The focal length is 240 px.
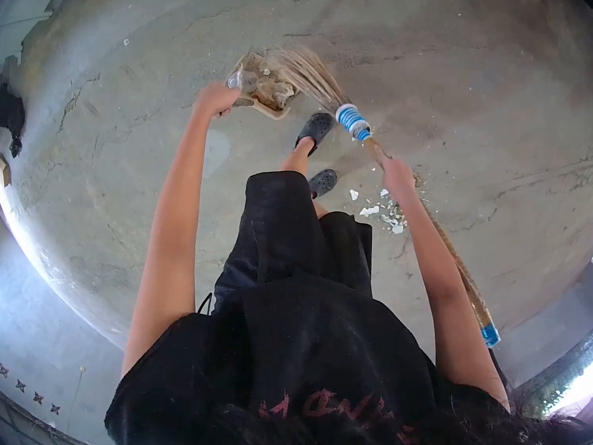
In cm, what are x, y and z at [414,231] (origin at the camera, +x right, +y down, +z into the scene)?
(21.3, 1.8, 40.5)

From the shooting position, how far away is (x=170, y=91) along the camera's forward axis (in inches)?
35.11

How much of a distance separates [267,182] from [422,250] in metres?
0.417

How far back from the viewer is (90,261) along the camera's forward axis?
1.495 metres

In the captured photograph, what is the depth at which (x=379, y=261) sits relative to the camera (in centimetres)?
144.3

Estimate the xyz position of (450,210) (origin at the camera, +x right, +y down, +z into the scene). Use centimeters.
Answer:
(87.1, -6.3, 118.3)

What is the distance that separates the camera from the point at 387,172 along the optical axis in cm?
48.3

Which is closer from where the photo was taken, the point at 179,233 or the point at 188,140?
the point at 179,233

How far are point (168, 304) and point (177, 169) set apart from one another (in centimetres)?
18.4

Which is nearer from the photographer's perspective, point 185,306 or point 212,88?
point 185,306

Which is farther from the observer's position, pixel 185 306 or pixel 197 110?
pixel 197 110

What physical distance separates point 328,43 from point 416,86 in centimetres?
41.5

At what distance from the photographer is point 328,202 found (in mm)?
1170

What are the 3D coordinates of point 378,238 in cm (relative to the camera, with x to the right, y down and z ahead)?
(47.0, 9.4, 134.1)

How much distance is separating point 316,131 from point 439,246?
77.1 cm

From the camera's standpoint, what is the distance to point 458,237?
1.302 meters

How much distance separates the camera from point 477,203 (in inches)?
45.57

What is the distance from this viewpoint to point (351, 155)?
1058 mm

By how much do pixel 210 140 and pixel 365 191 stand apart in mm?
781

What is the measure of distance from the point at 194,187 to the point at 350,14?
941mm

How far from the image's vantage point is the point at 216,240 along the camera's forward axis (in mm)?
1333

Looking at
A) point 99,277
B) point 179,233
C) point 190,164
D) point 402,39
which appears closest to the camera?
point 179,233

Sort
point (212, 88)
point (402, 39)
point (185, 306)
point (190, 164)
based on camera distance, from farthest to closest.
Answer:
point (402, 39) → point (212, 88) → point (190, 164) → point (185, 306)
